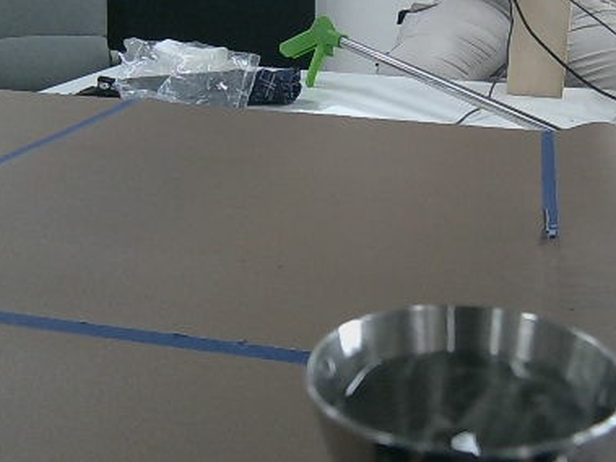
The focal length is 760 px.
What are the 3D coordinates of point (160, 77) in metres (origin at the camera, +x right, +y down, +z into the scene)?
(-0.194, -0.203, 1.017)

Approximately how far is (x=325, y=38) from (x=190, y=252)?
2.854ft

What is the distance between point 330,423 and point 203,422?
8.7cm

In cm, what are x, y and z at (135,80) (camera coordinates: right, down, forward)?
(-22.6, -20.0, 102.4)

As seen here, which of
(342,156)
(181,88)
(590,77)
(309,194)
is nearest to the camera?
(309,194)

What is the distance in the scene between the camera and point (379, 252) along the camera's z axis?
429 millimetres

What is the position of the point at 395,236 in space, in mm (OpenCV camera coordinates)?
(52, 3, 450)

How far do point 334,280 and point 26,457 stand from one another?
0.171m

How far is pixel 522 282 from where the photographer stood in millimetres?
391

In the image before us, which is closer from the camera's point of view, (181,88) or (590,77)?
(181,88)

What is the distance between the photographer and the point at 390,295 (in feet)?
1.252

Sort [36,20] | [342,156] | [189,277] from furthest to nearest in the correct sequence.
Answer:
[36,20] → [342,156] → [189,277]

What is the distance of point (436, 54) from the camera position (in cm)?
144.0

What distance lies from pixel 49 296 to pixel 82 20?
227.1 cm

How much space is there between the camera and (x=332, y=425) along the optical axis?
0.722 ft

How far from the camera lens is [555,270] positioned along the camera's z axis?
1.318 ft

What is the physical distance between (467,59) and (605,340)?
119.3 cm

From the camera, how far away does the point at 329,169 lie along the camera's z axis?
0.562 m

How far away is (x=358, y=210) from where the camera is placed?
1.606 feet

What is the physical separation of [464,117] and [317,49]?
31.5 cm

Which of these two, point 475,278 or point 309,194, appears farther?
point 309,194

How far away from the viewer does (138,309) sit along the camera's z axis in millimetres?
375

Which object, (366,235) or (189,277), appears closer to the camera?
(189,277)
